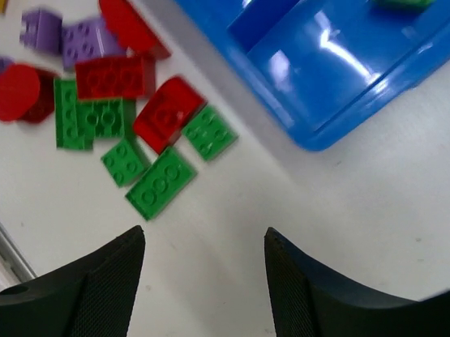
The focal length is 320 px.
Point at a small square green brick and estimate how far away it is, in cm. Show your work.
Pixel: (125, 161)
Opposite edges: (111, 174), (140, 149)
Size in the image = √((140 - 111)² + (174 - 149)²) = 38 px
Physical size ≈ 3.3 cm
Distance = focal length · physical size / size in the image = 320 · 3.3 / 38 = 27.8 cm
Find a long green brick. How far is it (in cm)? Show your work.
Pixel: (71, 137)
Opposite edges: (72, 80), (74, 149)
Size in the image = √((74 - 72)² + (149 - 80)²) = 69 px
Physical size ≈ 6.1 cm
Distance = focal length · physical size / size in the image = 320 · 6.1 / 69 = 28.3 cm
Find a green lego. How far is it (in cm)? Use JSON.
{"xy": [170, 173], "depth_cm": 27.4}
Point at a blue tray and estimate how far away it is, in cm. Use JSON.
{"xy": [325, 62], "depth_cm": 22.8}
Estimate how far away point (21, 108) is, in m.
0.276
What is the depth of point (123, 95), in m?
0.256
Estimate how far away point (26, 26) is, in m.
0.266
